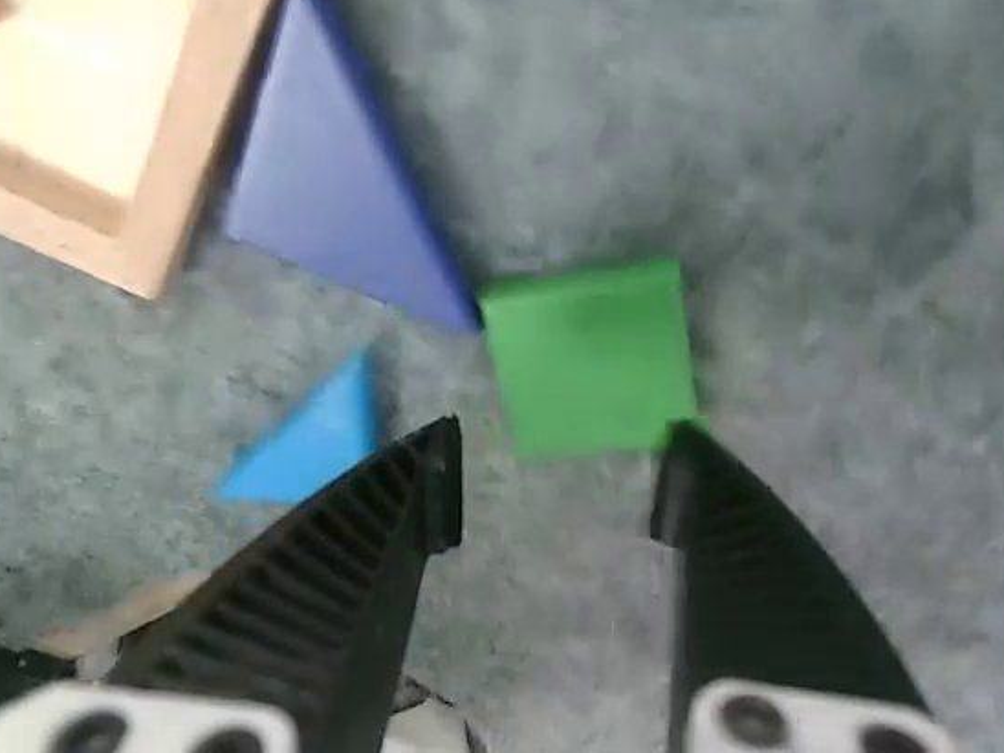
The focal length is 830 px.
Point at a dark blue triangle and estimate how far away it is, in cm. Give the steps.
Location: (327, 198)
Edges: (226, 223), (394, 141)
Size in pixels = sqrt((394 - 226)**2 + (223 - 141)**2) = 187 px
Actual size ~ 3.3 cm
Distance from the camera = focal length * actual size / size in pixels = 830 * 3.3 / 187 = 14.6 cm
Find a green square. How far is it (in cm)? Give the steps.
Location: (590, 350)
Edges: (499, 376), (688, 349)
Size in pixels = sqrt((688 - 499)**2 + (376 - 349)**2) = 191 px
Actual size ~ 3.4 cm
Distance from the camera = focal length * actual size / size in pixels = 830 * 3.4 / 191 = 14.8 cm
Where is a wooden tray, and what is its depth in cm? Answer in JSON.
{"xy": [70, 120], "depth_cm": 13.9}
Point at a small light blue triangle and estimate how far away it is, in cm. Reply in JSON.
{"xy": [327, 436], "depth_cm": 16.1}
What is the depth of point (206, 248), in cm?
15.3
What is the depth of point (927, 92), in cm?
13.2
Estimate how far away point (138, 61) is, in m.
0.13
